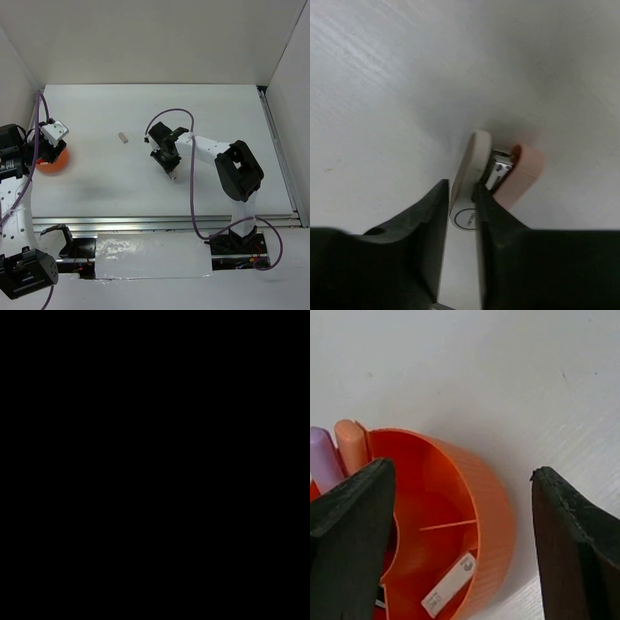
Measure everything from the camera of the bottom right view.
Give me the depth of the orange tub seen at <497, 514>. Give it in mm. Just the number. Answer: 333
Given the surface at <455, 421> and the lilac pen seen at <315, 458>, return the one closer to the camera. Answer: lilac pen seen at <315, 458>
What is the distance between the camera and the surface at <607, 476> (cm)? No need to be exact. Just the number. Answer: 36
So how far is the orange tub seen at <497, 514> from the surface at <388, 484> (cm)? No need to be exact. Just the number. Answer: 19
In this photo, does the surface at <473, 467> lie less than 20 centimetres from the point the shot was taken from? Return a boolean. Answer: false
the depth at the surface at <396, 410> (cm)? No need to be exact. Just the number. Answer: 44
